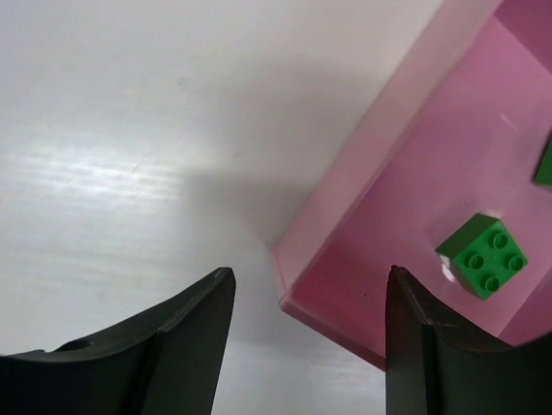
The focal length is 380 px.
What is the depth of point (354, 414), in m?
0.224
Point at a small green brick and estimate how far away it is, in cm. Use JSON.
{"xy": [485, 257], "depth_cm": 19.2}
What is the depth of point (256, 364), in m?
0.207
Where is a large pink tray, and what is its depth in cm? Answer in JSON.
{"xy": [466, 159], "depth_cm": 19.9}
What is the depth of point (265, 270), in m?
0.198
